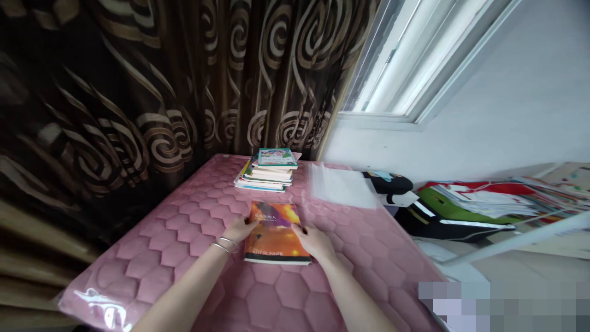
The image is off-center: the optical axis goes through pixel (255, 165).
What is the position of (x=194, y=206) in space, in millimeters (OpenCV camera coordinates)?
(-216, 191, 512)

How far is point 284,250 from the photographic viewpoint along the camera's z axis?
34.7 cm

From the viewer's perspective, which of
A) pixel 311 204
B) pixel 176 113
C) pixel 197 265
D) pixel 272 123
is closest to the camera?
pixel 197 265

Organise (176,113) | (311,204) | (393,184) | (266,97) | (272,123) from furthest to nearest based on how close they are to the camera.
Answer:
(393,184) > (272,123) > (266,97) > (311,204) > (176,113)

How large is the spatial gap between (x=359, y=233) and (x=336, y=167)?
472 mm

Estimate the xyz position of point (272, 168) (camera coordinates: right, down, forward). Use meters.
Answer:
(0.060, 0.016, 0.537)

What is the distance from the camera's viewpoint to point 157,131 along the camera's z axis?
435mm

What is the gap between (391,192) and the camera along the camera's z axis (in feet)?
3.061

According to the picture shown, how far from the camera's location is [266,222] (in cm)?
42.5

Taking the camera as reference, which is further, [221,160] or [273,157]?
[221,160]

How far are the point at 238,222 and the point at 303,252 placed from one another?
0.584ft

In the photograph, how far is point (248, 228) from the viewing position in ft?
1.170

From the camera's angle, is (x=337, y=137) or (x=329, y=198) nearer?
(x=329, y=198)

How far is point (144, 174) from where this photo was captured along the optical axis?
1.584ft

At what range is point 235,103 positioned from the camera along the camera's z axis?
2.267 ft

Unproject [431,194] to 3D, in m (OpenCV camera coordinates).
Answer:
(1.323, 0.285, 1.092)

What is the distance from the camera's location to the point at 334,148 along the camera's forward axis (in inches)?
38.22

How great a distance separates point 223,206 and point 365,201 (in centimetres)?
52.1

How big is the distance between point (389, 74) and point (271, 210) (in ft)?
4.397

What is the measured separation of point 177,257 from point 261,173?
389 millimetres

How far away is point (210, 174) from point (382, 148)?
3.671 feet

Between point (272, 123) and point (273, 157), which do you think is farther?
point (272, 123)

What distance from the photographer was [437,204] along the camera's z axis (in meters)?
1.042
